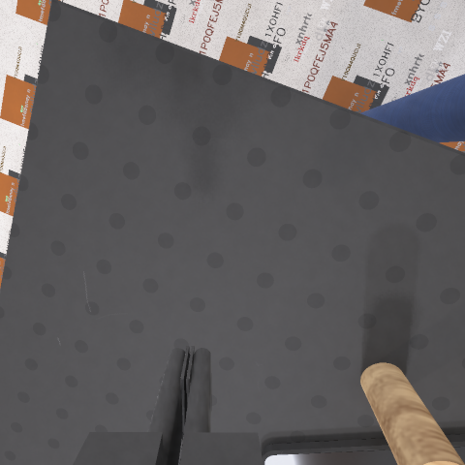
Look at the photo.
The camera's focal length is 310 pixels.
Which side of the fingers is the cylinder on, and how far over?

10.3 centimeters to the right

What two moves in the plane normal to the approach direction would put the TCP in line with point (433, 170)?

12.2 centimeters to the right, then 7.7 centimeters up

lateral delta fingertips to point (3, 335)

14.7 centimeters to the left

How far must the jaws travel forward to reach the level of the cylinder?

approx. 3.4 centimeters

